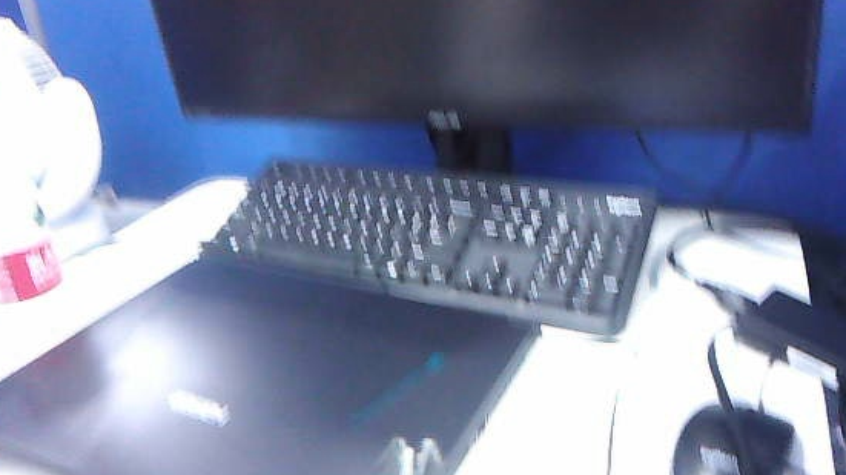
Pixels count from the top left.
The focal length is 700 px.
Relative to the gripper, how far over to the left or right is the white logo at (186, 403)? 19.3 cm left
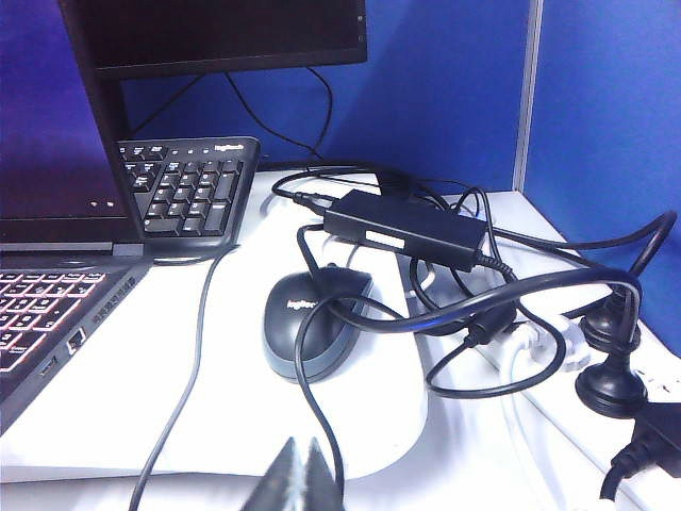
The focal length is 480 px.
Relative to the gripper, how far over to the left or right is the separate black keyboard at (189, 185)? 14.6 cm left
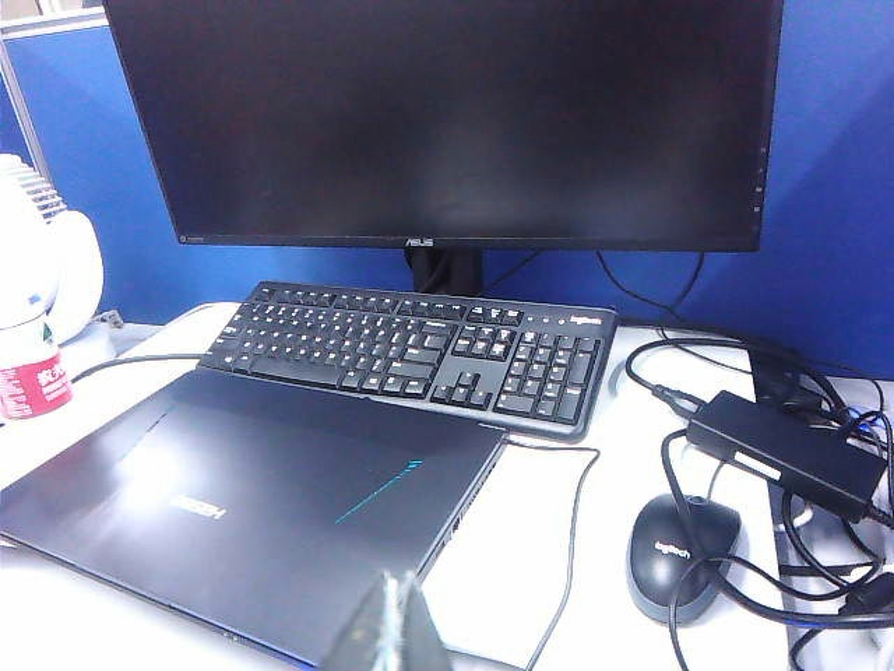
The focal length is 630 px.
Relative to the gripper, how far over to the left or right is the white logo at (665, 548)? 13.1 cm right
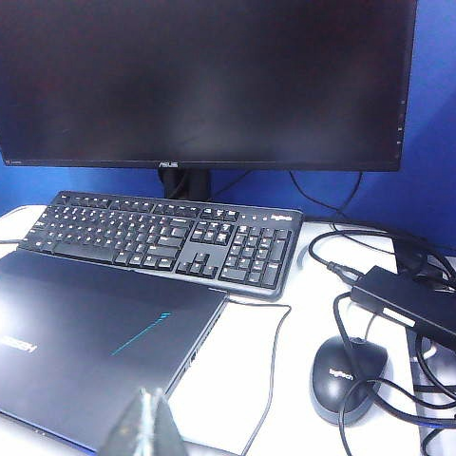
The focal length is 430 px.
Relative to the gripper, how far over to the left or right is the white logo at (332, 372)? 13.1 cm right
